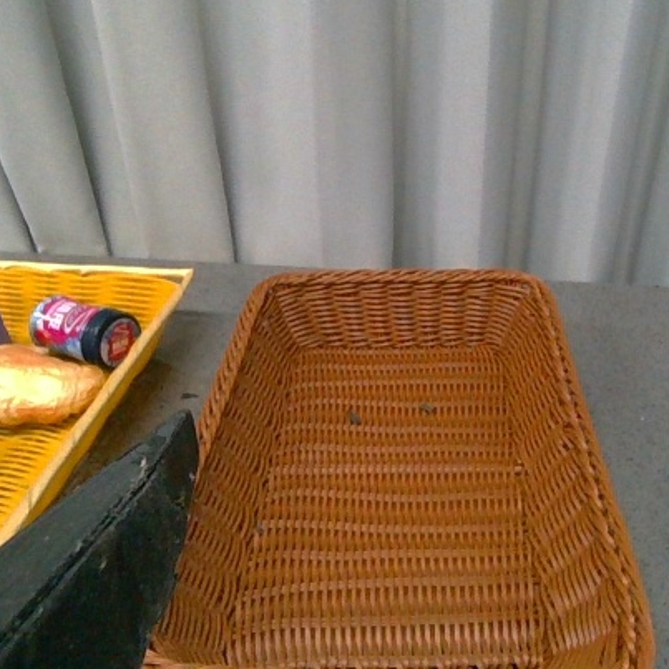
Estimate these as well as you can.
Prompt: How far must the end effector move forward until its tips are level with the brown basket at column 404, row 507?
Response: Still 21.1 centimeters.

